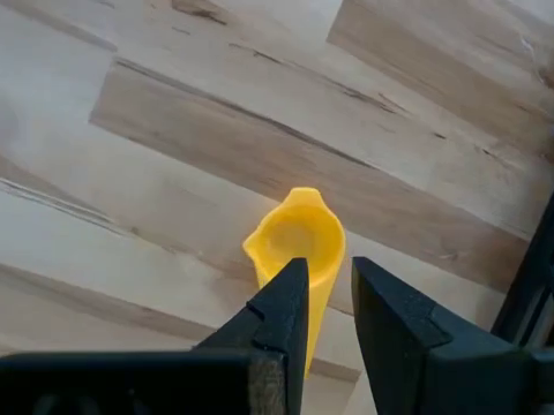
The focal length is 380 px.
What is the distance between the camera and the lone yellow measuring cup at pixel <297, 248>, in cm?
around 22.2 cm
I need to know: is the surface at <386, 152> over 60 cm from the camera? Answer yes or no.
no
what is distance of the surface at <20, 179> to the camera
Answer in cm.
around 20.5 cm
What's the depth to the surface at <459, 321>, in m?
around 0.066 m
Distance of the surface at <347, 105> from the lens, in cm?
around 23.2 cm
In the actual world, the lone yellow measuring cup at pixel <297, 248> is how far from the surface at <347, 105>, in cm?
around 9.4 cm
